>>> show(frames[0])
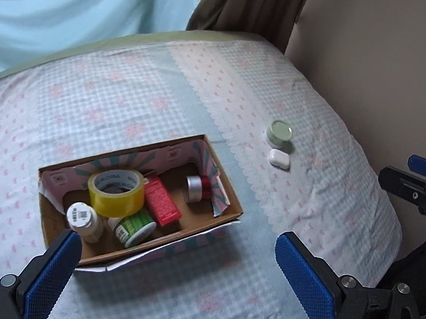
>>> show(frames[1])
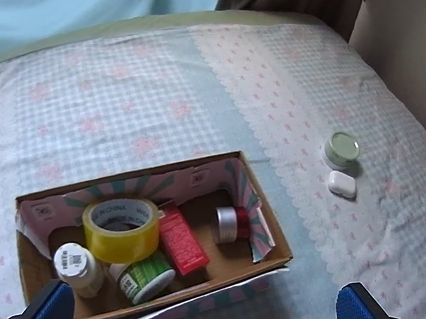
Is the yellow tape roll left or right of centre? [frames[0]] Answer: left
